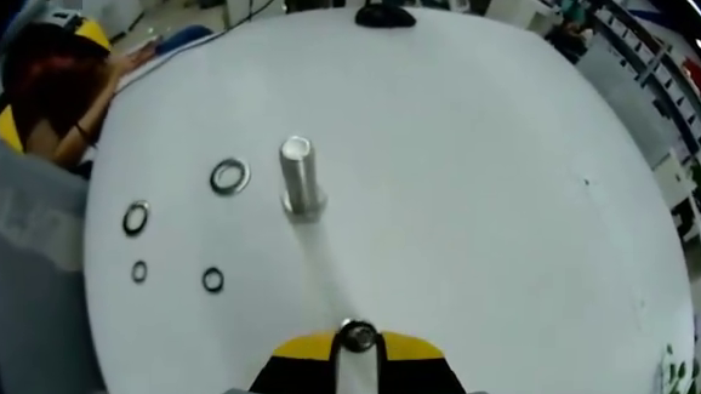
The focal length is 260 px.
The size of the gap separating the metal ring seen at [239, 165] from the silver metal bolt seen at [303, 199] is 0.036 metres.
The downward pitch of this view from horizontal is 60 degrees.
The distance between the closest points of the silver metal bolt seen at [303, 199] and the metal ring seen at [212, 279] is 0.065 metres.
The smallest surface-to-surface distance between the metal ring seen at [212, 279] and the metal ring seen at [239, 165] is 0.060 metres.
